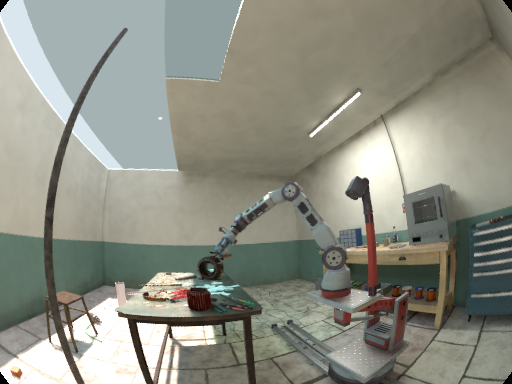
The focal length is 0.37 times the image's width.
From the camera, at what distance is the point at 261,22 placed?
1109 mm

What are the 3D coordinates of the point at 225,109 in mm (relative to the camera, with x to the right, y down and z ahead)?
(-399, -1079, 2284)

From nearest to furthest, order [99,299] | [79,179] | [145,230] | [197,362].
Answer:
[197,362], [99,299], [79,179], [145,230]

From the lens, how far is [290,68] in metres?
1.643

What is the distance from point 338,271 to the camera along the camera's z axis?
794 mm

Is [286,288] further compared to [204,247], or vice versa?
[204,247]

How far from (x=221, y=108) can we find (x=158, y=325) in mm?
2975

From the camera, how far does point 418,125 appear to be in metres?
1.731

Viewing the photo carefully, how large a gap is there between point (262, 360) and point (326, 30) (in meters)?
3.000

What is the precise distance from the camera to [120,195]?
143.38 inches

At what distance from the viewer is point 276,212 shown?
4.778 meters

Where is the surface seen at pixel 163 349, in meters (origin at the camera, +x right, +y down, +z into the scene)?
(-0.782, 1.332, 1.062)

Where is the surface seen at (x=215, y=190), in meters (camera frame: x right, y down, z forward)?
(-0.965, -0.036, 4.424)

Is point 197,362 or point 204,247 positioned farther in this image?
point 204,247

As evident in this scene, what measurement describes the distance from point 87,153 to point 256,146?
3.400m

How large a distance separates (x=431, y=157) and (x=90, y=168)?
18.618 feet

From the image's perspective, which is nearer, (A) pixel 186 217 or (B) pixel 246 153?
(B) pixel 246 153

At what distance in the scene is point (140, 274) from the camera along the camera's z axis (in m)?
3.377

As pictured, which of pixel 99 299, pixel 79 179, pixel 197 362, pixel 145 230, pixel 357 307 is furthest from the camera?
pixel 145 230

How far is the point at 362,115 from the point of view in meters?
2.390

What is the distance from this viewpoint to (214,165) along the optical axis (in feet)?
13.523

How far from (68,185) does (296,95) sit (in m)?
3.784

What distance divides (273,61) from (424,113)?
204.3 cm
